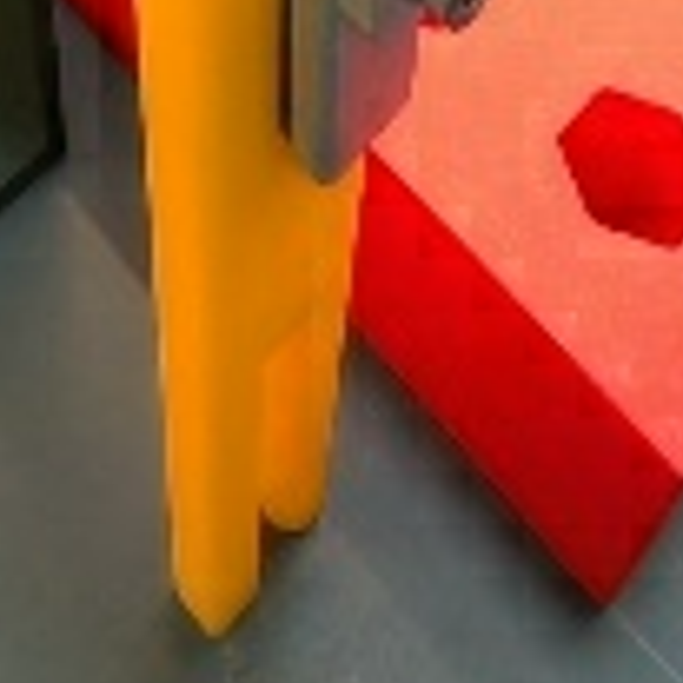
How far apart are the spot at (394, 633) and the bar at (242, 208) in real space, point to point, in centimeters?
11.1

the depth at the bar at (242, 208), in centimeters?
15.4

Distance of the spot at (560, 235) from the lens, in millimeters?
230

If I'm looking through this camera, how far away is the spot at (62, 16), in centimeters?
30.7

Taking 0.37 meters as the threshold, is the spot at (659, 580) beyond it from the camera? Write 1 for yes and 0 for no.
0

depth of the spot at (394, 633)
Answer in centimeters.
24.1

